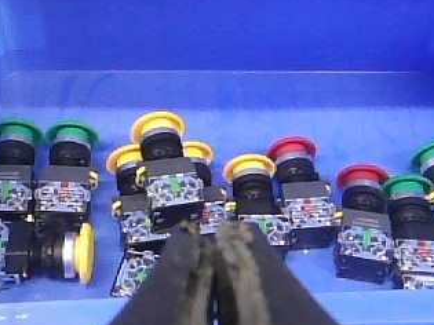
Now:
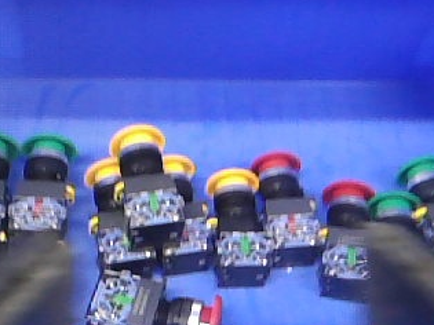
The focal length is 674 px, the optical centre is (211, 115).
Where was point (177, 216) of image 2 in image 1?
[196, 198]
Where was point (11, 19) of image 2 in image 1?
[34, 11]
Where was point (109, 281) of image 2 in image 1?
[133, 260]
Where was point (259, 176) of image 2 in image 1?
[276, 161]
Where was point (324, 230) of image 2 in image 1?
[339, 213]
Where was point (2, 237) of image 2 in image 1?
[29, 219]
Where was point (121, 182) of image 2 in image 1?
[143, 166]
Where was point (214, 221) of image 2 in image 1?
[232, 204]
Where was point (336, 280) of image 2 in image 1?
[352, 259]
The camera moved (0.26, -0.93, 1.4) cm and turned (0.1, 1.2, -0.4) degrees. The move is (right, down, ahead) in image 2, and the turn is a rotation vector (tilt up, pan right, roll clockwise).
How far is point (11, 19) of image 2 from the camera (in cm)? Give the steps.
In image 1: (34, 11)
Lens distortion: small
Without the rotation = (34, 11) rotated by (-0.1, -1.2, 0.4) degrees = (20, 10)
Shift in x = 20 - 11 = 9 px, too small to triangulate
Depth ≈ 50.7 cm
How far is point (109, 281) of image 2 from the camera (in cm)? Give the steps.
In image 1: (133, 260)
Lens distortion: small
Without the rotation = (133, 260) rotated by (-0.1, -1.2, 0.4) degrees = (118, 261)
Shift in y = 261 - 281 = -20 px
Pixels from centre = 261 - 115 = 146 px
Depth = (focal length * move down - pixels from centre * move ahead) / shift = (674 * (-0.93) - 146 * 1.4) / (-20) = (-626.82 - 204.4) / (-20) = -831.22 / (-20) = 41.6 cm
